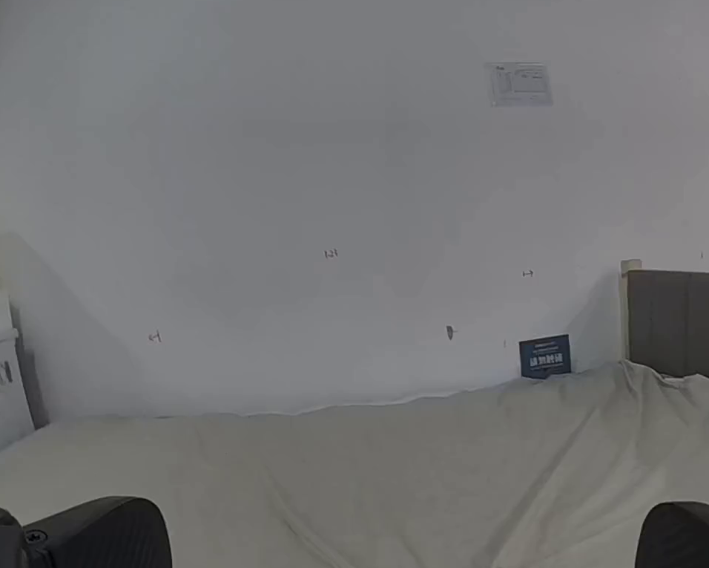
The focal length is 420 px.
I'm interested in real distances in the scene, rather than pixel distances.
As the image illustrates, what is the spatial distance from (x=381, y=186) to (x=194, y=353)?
817 mm

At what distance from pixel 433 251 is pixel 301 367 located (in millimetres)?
553

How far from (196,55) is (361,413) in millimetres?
1328

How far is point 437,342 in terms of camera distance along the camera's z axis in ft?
4.246

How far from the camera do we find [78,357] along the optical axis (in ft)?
4.536

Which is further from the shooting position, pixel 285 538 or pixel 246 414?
pixel 246 414

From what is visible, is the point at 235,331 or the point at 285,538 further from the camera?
the point at 235,331

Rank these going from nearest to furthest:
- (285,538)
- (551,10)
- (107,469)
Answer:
1. (285,538)
2. (107,469)
3. (551,10)

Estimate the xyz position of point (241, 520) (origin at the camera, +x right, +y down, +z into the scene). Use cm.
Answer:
(-20.5, 40.0, 63.9)

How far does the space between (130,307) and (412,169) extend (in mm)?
1064

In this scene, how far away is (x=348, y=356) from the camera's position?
4.302ft

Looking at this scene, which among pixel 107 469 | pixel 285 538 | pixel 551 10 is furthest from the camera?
pixel 551 10

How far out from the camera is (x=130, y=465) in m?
0.876

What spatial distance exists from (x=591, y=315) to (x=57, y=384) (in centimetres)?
200.4

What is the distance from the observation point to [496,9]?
124.2cm

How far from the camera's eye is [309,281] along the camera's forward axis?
1.316 metres

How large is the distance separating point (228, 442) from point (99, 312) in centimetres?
76.7

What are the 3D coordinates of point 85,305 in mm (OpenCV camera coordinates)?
(-1003, 70, 1376)

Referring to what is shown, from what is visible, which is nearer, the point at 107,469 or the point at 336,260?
the point at 107,469

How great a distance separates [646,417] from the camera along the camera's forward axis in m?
0.715

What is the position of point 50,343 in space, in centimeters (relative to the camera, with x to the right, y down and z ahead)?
(-121.2, 21.8, 139.3)

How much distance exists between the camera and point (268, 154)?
1.315 meters

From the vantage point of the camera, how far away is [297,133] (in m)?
1.306
